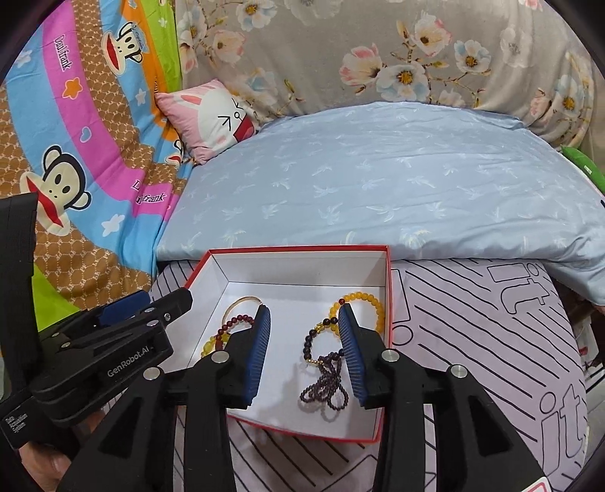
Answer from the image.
Point 423,192 closer than point 305,57? (Y/N)
Answer:
Y.
Please report the distance between the lens and point 165,77. (Unit: cm) A rough figure will do.
Answer:
About 58 centimeters.
Looking at this photo, what's the depth of point 274,231 in cm? A rough figure will do.
Answer:
About 34 centimeters.
